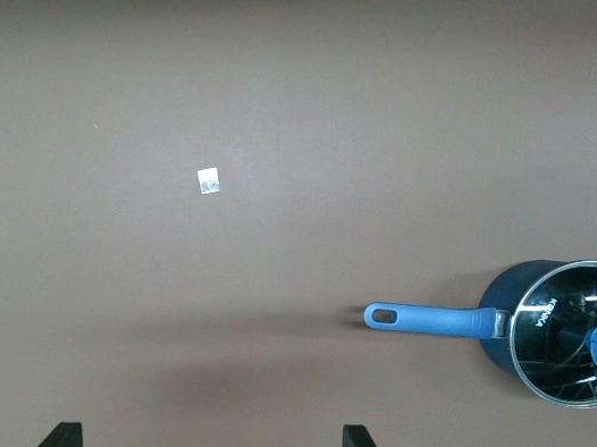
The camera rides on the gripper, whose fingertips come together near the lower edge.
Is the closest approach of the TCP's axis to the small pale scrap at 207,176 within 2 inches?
nope

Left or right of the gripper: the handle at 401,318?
right

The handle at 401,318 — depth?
19.0 inches

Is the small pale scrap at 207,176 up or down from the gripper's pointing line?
up

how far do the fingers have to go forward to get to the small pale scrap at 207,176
16.1 inches

